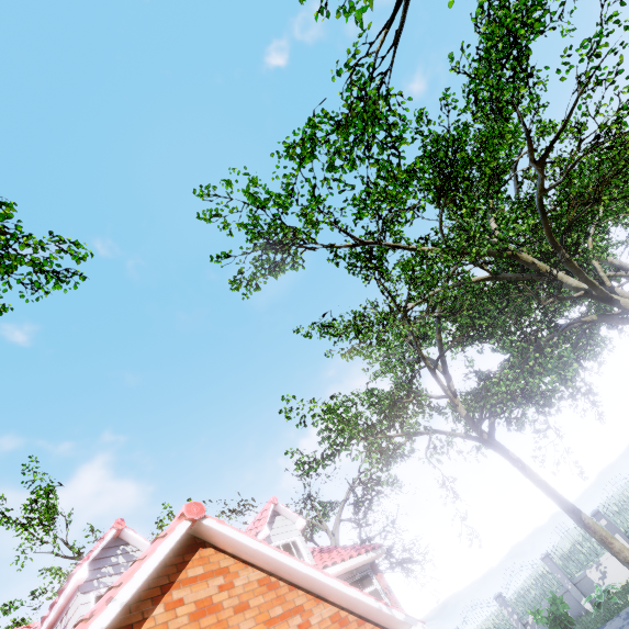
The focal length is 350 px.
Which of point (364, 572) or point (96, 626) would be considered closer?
point (96, 626)

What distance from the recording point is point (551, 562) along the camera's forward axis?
1648 centimetres

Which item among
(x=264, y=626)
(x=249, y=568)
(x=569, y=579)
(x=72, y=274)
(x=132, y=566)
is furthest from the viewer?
(x=569, y=579)

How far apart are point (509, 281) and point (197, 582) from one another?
19.4 m

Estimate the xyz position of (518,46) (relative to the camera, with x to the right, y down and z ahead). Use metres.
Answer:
(5.11, -6.68, 8.94)

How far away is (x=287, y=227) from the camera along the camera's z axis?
14575mm

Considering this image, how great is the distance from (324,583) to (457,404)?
1580 cm

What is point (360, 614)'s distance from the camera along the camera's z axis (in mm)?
5493

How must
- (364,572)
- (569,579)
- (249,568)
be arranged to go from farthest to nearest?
(569,579), (364,572), (249,568)

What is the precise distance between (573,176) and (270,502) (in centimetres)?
1886

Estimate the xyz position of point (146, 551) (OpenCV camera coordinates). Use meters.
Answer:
(-2.10, 2.98, 4.34)

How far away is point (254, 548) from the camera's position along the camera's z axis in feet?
16.7

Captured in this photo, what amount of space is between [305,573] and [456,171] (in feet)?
51.7

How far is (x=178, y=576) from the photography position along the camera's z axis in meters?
4.47

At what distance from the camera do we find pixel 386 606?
5581 mm

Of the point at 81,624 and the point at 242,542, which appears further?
the point at 242,542

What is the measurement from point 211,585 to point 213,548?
503 millimetres

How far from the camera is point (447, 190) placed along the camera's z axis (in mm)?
15708

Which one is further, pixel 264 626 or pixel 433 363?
pixel 433 363

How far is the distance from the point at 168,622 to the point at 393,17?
1053cm

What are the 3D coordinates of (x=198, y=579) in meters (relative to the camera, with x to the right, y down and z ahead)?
(-1.54, 3.52, 4.58)

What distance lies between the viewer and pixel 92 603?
850cm

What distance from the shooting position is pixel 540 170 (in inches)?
458
